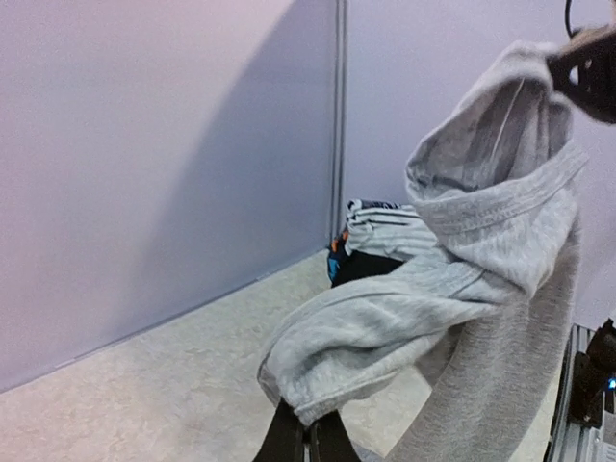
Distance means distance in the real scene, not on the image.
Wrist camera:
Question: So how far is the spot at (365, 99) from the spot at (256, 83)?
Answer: Roughly 31.5 cm in a straight line.

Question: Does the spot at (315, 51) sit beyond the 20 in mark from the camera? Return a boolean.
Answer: true

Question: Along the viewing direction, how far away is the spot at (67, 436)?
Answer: 32.8 cm or so.

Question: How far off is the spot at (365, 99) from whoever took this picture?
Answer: Depth: 83.3 cm.

